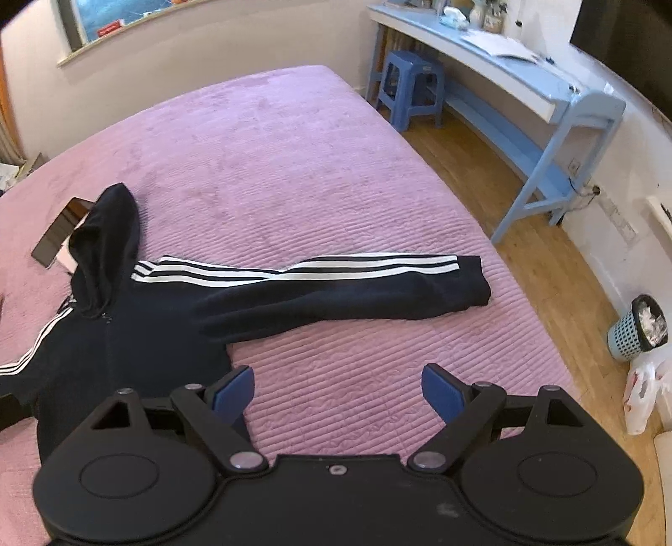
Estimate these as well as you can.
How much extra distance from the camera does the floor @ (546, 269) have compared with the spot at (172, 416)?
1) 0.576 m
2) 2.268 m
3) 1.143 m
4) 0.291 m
3) 1.143 m

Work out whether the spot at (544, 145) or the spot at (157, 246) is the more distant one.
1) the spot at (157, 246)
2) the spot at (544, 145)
2) the spot at (544, 145)

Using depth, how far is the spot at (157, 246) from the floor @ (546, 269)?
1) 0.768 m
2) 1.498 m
2) 1.498 m

